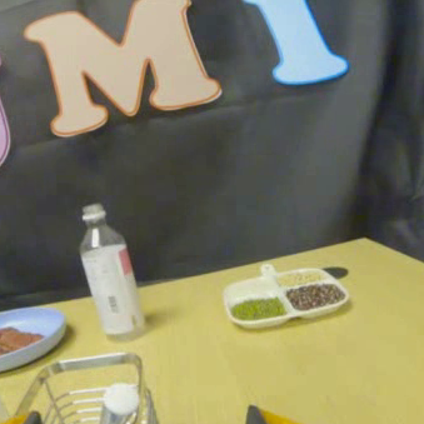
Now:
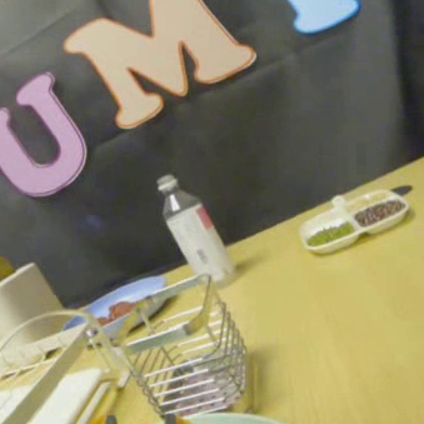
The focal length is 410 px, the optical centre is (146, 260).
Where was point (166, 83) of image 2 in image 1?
[118, 98]
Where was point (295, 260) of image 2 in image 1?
[215, 328]
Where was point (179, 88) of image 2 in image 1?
[129, 106]
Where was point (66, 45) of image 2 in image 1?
[27, 31]
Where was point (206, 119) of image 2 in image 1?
[148, 146]
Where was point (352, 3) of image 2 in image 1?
[341, 64]
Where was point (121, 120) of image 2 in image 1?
[57, 126]
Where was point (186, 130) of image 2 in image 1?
[123, 153]
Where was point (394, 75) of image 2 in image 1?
[357, 147]
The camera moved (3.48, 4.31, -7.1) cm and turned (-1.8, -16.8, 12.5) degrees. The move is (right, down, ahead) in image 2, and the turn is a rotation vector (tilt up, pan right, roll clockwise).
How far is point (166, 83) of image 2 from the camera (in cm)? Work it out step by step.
Same point in image 1: (118, 98)
Lens distortion: too large to triangulate
Estimated depth ~ 80.7 cm
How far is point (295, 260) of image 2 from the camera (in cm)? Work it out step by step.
Same point in image 1: (215, 328)
Lens distortion: too large to triangulate
Estimated depth ~ 51.0 cm
